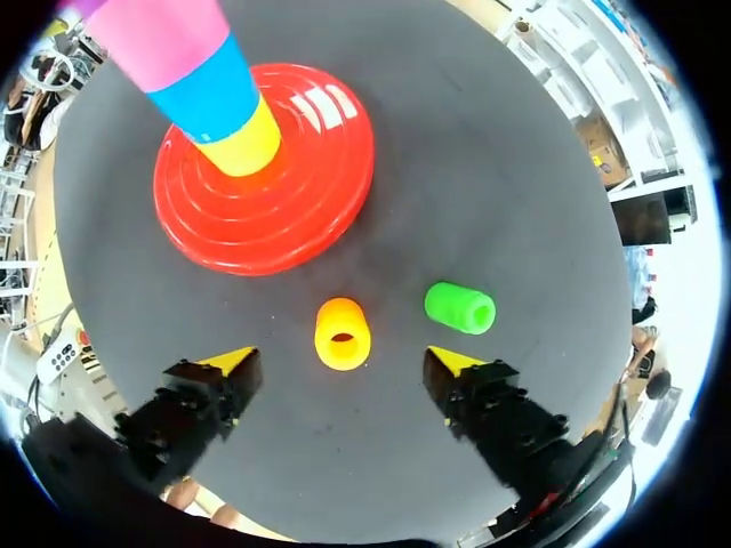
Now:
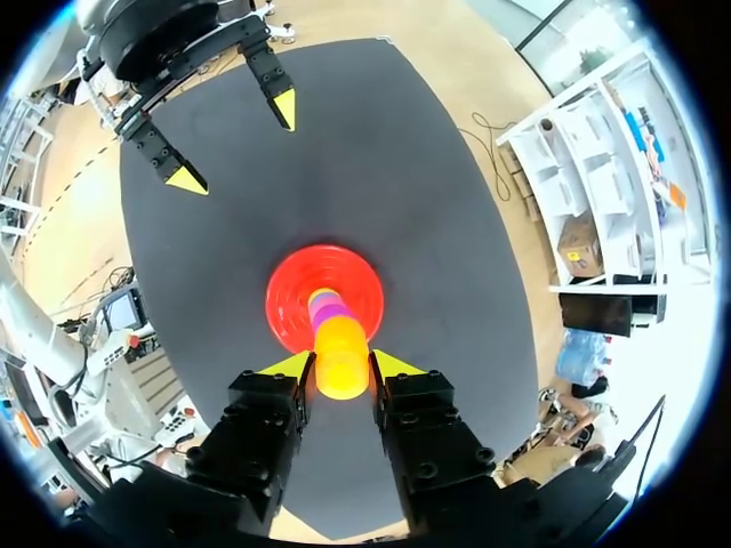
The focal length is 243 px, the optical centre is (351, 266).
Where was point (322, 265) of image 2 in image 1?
hidden
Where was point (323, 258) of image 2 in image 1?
hidden
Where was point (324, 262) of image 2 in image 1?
hidden
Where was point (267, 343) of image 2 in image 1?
[169, 262]
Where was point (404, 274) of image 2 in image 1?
[392, 87]
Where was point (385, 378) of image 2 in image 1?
on the gripper
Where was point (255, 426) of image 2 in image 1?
on the gripper
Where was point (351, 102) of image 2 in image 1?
out of view
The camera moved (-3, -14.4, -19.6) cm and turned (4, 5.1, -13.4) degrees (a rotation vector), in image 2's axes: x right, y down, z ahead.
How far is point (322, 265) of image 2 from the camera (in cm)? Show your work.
In image 1: hidden, so can't triangulate
Estimated depth ≈ 33.1 cm
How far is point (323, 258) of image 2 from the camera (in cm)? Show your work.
In image 1: hidden, so can't triangulate
Estimated depth ≈ 33.2 cm
